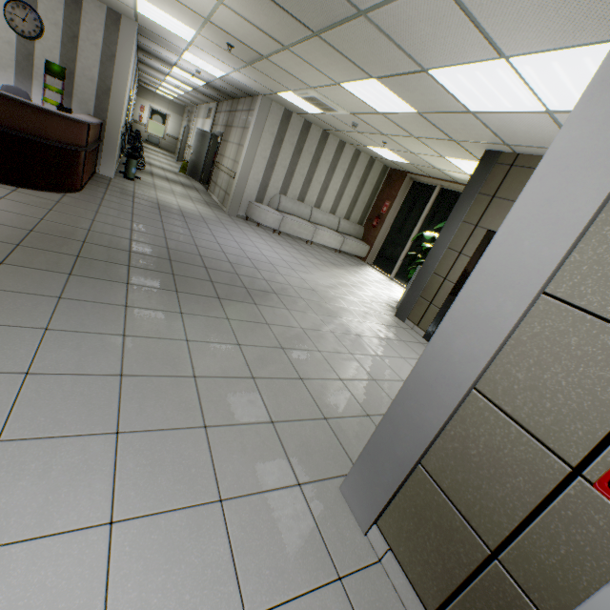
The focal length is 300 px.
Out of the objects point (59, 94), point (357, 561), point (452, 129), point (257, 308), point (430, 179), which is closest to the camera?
point (357, 561)

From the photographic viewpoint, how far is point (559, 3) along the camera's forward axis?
2.02 meters

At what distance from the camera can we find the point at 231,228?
303 inches

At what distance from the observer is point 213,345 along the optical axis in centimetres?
288

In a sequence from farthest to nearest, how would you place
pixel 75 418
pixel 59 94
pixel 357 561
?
pixel 59 94 > pixel 75 418 > pixel 357 561

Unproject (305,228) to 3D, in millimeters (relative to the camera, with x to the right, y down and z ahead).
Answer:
(15, -2415, 9602)

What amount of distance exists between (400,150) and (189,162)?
1017cm

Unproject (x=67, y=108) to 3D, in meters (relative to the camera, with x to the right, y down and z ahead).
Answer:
(-4.78, -3.96, 6.13)

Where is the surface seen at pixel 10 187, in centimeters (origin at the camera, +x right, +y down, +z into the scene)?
(-431, -172, 446)

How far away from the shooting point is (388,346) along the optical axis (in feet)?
15.0

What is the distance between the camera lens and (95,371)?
2080 mm

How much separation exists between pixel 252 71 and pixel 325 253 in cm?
501

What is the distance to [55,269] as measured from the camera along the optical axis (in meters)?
3.01

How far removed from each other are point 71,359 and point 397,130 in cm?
662

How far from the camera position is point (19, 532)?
122 centimetres

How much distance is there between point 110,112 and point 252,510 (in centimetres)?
879

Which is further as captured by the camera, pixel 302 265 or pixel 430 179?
pixel 430 179

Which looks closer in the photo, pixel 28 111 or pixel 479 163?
pixel 28 111

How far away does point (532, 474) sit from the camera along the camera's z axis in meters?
1.18

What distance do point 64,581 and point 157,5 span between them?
287 inches

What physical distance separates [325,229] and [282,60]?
5363 mm

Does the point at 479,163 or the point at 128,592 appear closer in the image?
the point at 128,592

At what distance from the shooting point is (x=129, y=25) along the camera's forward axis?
6.48m
